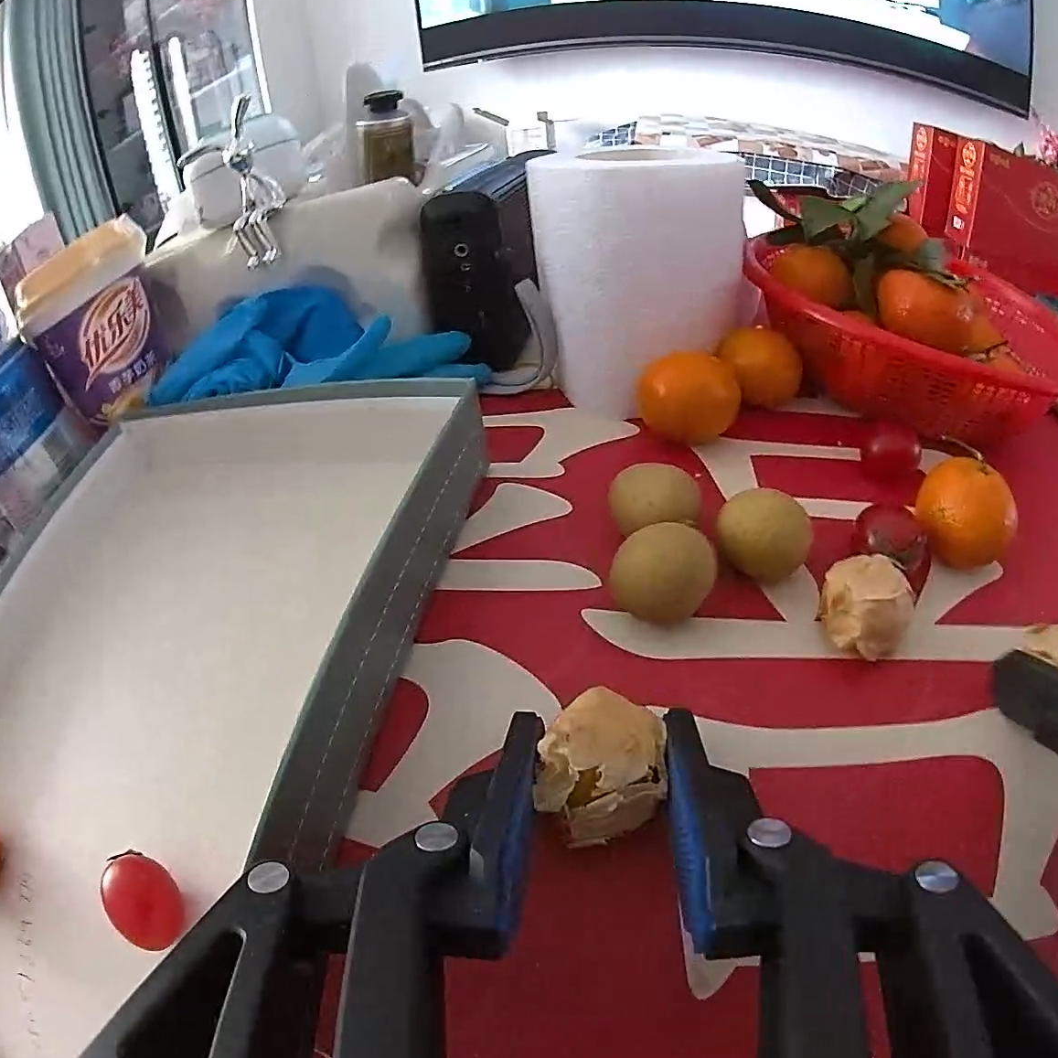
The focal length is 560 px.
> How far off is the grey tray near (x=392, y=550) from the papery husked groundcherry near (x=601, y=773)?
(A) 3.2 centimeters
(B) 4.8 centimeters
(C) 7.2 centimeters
C
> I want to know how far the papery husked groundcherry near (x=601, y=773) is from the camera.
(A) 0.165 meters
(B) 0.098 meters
B
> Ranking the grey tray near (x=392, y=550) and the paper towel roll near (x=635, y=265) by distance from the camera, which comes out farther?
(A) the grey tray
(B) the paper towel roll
B
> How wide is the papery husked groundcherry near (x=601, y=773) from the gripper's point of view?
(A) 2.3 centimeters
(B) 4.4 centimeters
A
